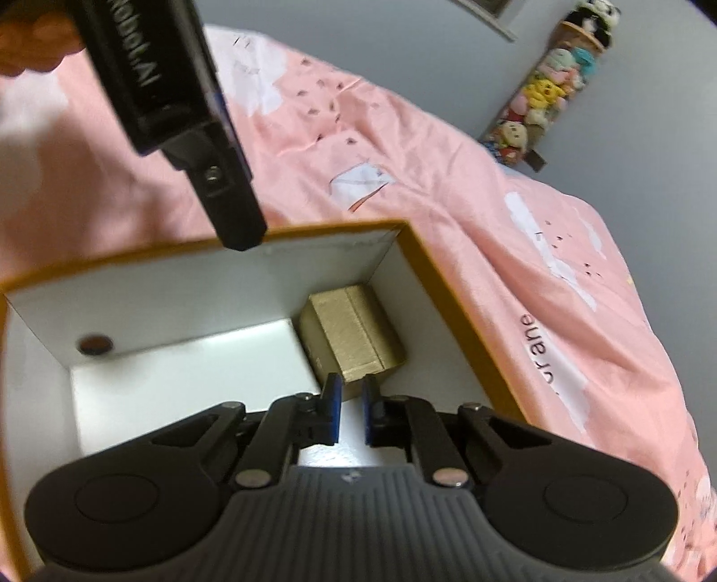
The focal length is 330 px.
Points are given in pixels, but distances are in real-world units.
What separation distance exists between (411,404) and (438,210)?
0.261 m

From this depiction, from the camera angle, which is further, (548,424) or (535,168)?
(535,168)

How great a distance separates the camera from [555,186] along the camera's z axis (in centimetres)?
149.9

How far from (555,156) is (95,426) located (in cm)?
200.4

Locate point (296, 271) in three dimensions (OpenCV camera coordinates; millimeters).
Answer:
(-30, -16, 178)

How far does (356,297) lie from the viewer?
0.683 feet

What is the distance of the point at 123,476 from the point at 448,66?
1669 millimetres

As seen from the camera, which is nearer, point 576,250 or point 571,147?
point 576,250

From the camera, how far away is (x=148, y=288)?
135 mm

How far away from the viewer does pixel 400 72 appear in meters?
1.187

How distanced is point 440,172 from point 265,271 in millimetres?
308

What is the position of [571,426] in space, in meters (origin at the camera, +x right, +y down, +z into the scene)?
(0.200, 0.114, 0.244)

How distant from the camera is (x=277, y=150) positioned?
0.323 metres

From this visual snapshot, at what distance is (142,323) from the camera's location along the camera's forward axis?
6.05 inches

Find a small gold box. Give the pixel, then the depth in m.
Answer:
[354,340], 0.193 m

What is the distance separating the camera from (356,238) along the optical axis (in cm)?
17.4

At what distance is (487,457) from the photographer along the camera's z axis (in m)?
0.062

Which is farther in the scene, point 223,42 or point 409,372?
point 223,42

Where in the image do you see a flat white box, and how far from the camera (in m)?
(179, 372), 0.178 m
